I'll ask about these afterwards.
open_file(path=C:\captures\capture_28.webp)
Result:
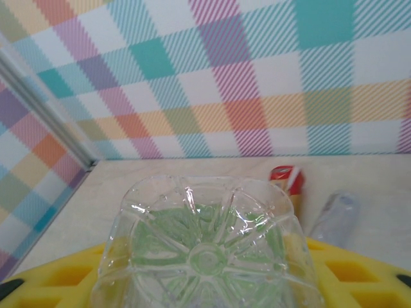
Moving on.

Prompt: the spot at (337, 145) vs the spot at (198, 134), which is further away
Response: the spot at (198, 134)

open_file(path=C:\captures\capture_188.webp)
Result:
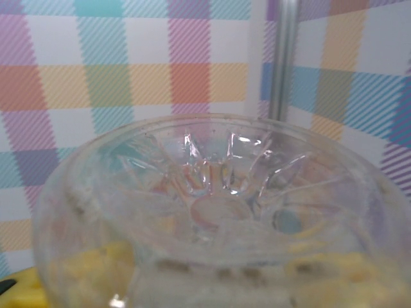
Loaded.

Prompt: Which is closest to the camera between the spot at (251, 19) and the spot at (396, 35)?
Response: the spot at (396, 35)

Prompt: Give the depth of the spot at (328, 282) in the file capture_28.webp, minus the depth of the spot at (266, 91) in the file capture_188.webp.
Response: -0.546 meters

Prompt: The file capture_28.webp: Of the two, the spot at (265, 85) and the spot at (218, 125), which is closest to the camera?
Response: the spot at (265, 85)

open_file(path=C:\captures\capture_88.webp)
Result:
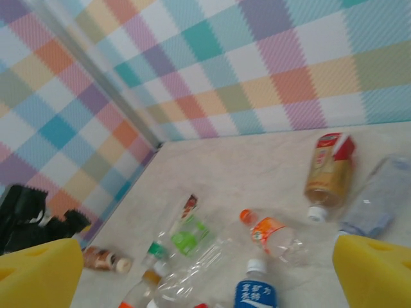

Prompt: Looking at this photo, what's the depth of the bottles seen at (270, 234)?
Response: 0.427 meters

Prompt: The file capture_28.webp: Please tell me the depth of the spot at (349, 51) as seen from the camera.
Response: 0.431 meters

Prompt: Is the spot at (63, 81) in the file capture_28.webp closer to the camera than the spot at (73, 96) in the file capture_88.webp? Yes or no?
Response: yes

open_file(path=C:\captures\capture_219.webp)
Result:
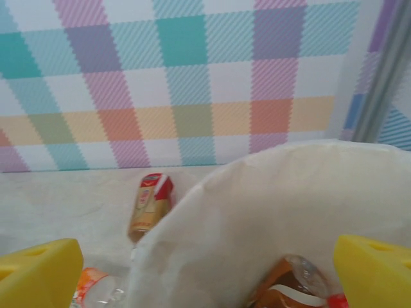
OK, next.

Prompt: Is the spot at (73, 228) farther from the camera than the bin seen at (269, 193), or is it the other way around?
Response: the spot at (73, 228)

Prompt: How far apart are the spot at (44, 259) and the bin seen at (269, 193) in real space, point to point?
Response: 0.185 meters

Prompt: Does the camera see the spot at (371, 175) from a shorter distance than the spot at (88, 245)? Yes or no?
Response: yes

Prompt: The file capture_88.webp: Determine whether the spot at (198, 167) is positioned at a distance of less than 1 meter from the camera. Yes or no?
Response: yes

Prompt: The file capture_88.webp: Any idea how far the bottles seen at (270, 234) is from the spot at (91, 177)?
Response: 0.694 meters

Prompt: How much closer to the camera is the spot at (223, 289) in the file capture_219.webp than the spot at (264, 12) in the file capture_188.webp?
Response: 0.283 meters

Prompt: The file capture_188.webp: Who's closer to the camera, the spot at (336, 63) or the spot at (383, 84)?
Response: the spot at (383, 84)

